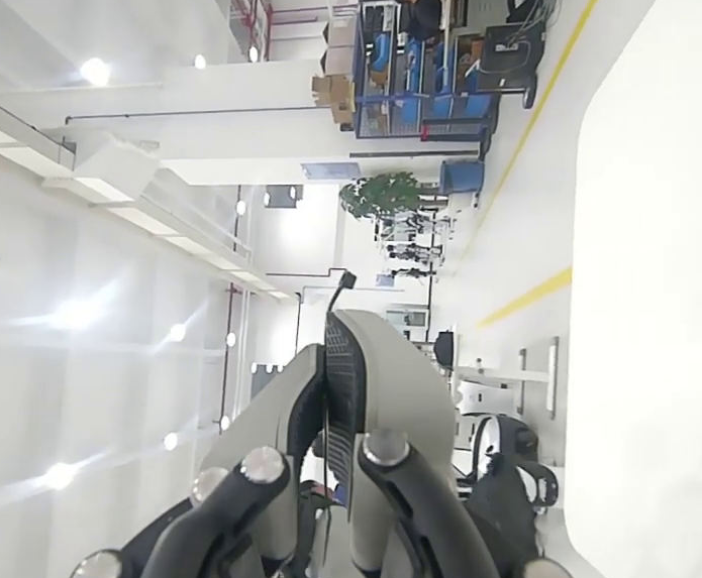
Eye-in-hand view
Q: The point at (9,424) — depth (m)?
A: 4.42
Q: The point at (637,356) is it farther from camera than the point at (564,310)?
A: No
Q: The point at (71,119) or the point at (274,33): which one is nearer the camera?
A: point at (71,119)
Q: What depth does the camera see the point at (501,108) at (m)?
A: 4.90
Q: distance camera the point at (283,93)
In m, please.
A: 5.43
